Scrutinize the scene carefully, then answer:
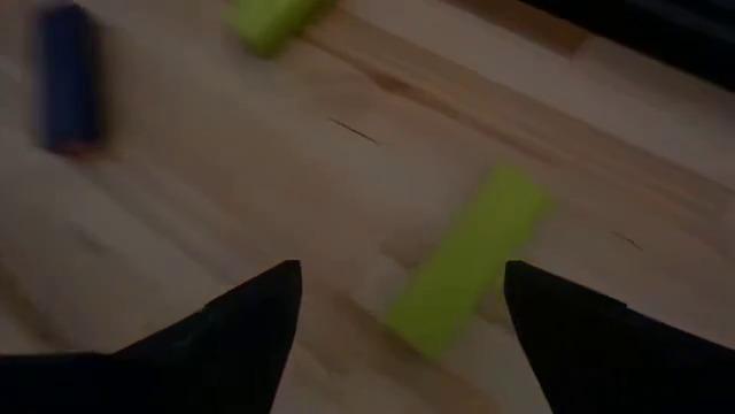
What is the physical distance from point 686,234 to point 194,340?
0.557ft

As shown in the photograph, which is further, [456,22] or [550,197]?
[456,22]

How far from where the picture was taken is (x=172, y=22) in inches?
7.77

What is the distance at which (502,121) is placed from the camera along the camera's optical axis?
16.1 centimetres

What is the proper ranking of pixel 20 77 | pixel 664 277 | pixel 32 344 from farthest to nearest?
pixel 20 77, pixel 32 344, pixel 664 277

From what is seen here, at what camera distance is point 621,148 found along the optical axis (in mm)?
151

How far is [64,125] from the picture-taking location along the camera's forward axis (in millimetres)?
175

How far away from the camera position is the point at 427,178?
0.160m

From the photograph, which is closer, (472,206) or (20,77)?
(472,206)

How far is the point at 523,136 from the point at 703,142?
0.069 metres

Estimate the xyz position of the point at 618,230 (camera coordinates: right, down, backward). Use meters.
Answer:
(0.097, 0.008, -0.145)

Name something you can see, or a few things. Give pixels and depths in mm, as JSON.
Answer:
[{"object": "purple block", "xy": [67, 76], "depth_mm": 181}, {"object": "yellow-green block", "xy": [464, 275], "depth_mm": 136}]

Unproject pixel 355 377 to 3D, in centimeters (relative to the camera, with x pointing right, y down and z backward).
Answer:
(-0.6, 6.6, -14.6)

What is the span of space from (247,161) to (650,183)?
6.73 inches

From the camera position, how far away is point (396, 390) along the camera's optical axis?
14.3cm

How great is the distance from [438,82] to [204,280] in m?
0.136

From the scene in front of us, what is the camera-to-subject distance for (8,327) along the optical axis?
17.2 centimetres

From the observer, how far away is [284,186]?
0.551 feet
